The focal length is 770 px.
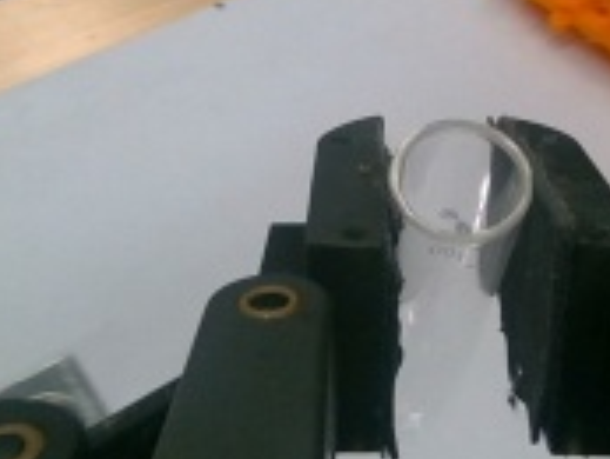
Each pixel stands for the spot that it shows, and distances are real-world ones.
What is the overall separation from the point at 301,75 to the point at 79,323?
0.17 metres

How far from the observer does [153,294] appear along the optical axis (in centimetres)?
31.3

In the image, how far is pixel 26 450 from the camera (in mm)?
63

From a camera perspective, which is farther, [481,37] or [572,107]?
[481,37]

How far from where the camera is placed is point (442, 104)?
1.261ft

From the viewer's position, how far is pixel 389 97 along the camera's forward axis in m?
0.39

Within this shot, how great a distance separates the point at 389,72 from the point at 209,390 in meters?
0.35

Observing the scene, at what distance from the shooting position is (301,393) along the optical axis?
6.4cm

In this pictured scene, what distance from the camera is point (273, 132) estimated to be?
0.37 metres

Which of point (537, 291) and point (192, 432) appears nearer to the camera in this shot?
point (192, 432)

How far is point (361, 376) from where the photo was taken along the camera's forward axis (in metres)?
0.09

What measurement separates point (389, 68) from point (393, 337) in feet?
1.09

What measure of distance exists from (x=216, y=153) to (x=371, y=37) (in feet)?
0.39

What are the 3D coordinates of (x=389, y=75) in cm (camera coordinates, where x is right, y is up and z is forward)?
(4.5, 8.1, 39.8)

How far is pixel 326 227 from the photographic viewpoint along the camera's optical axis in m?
0.08

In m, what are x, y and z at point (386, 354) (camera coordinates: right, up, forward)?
(0.009, -0.014, 0.084)

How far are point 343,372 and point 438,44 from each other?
359 mm

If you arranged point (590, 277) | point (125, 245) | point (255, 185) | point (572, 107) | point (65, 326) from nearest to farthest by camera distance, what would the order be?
point (590, 277)
point (65, 326)
point (125, 245)
point (255, 185)
point (572, 107)

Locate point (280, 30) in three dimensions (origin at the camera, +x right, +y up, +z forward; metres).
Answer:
(-0.013, 0.110, 0.419)

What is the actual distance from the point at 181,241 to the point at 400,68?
15.4cm

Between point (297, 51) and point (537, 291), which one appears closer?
point (537, 291)

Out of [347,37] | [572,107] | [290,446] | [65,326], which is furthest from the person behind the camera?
[347,37]

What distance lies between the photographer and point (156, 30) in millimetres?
416
